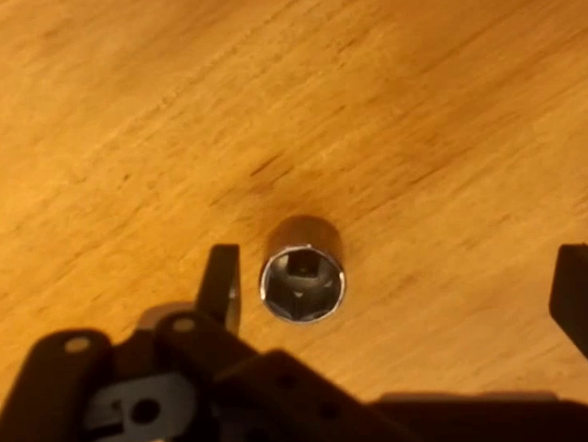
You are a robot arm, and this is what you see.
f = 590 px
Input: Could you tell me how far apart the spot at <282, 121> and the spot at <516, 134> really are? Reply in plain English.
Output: Measured in 3D, the distance from the spot at <282, 121> to the spot at <516, 134> is 7.7 cm.
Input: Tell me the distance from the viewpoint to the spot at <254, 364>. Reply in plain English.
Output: The depth of the spot at <254, 364> is 9.5 cm.
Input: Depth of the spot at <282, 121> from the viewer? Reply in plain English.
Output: Looking through the camera, the spot at <282, 121> is about 19.3 cm away.
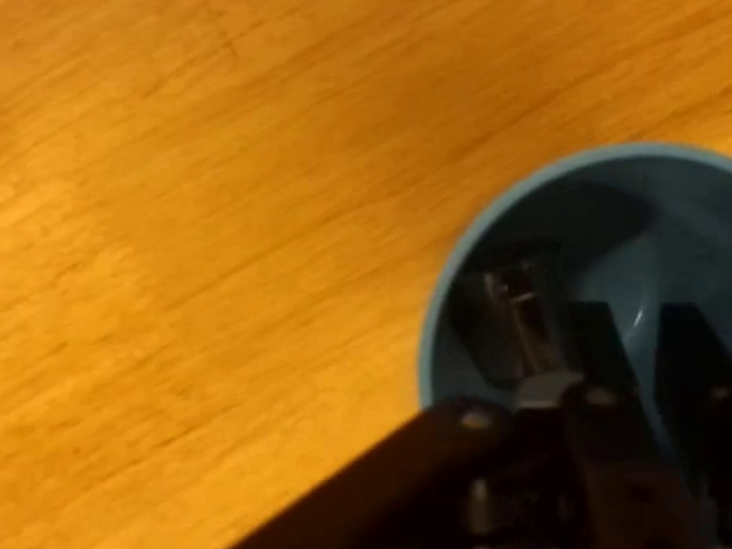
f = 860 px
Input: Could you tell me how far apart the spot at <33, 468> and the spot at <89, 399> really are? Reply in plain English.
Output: Measured in 3D, the distance from the spot at <33, 468> to the spot at <89, 399> is 2.3 cm.
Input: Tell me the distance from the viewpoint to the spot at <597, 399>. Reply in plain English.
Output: The depth of the spot at <597, 399> is 12.3 cm.
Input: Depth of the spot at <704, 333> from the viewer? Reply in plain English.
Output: Looking through the camera, the spot at <704, 333> is about 14.6 cm away.
